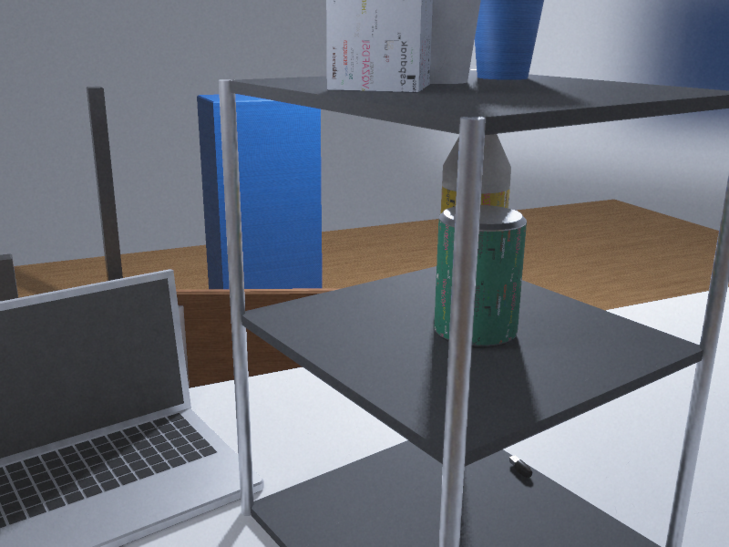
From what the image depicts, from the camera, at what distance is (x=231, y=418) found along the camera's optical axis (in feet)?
3.154

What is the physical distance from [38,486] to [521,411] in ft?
1.799

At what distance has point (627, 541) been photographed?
2.382 feet

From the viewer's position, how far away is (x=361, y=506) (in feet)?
2.543

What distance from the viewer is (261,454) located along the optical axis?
2.899 feet

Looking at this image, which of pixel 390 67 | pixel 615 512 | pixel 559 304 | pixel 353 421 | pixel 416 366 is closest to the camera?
pixel 390 67

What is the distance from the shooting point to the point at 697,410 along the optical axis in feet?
2.146

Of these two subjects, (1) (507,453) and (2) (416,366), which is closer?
(2) (416,366)

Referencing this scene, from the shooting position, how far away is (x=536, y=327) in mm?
680

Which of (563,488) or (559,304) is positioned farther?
(563,488)

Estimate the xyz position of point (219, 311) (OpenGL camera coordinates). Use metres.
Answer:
(-0.308, -0.080, -1.573)

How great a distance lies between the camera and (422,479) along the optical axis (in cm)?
82.2

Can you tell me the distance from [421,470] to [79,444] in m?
0.403

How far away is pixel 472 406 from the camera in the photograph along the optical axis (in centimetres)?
54.1

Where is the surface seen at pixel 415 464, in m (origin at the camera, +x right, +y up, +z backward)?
(0.059, -0.218, -0.849)

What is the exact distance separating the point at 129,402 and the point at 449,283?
1.593 feet

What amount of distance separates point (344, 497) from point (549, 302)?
29.7cm
